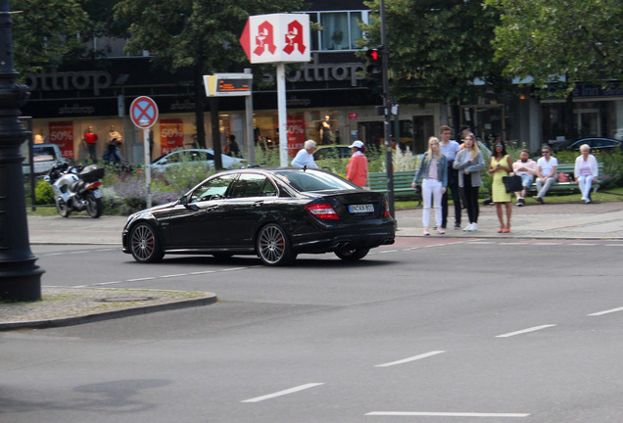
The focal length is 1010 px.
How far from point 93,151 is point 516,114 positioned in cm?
2303

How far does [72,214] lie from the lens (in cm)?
2884

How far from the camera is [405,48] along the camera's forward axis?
4478 cm

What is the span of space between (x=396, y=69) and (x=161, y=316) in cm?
3714

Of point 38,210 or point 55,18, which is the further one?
point 55,18

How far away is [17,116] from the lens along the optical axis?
11.1 meters

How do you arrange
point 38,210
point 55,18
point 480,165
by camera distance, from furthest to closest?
point 55,18 > point 38,210 > point 480,165

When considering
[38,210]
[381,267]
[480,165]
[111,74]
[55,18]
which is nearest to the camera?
[381,267]

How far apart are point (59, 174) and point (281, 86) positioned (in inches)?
344

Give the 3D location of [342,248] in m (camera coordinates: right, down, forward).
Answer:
(0.46, 0.54, 14.97)

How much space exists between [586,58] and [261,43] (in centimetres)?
1209

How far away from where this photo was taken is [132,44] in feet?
143

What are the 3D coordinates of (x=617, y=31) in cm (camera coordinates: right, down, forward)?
(942, -553, 3120)

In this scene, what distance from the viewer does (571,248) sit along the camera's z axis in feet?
54.4

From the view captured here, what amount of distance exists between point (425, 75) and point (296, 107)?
9229 millimetres

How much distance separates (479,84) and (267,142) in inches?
465

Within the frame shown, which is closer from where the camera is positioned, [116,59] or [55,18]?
[55,18]

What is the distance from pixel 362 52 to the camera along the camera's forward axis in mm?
47719

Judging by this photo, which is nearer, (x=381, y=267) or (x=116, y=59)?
(x=381, y=267)

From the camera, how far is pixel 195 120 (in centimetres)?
5375

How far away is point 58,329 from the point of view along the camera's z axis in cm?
1011

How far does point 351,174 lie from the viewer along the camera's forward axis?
21.1m

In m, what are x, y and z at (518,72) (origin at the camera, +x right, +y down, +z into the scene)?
(7.08, -4.74, 34.66)
